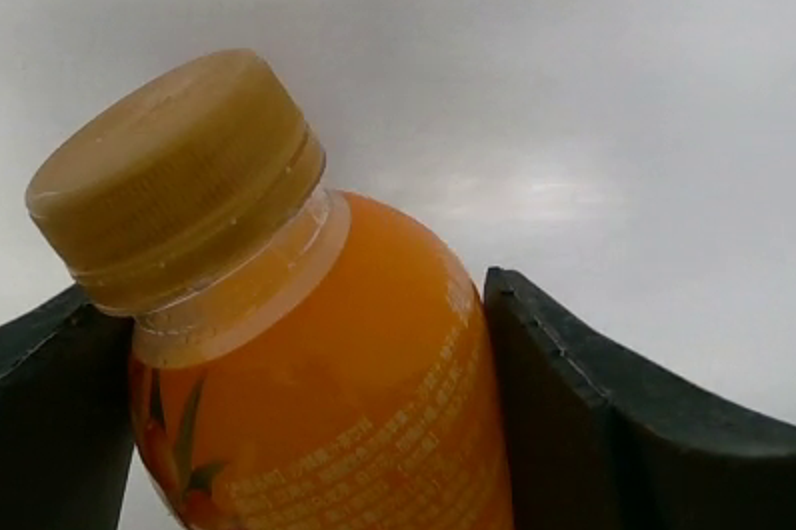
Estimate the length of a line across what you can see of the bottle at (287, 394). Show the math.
True size ≈ 5.4 cm
Edge pixels: (142, 460), (481, 307)
Apparent size = √((481 − 142)² + (460 − 307)²) = 372 px
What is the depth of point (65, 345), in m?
0.102
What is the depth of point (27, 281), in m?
0.223
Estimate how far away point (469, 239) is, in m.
0.254
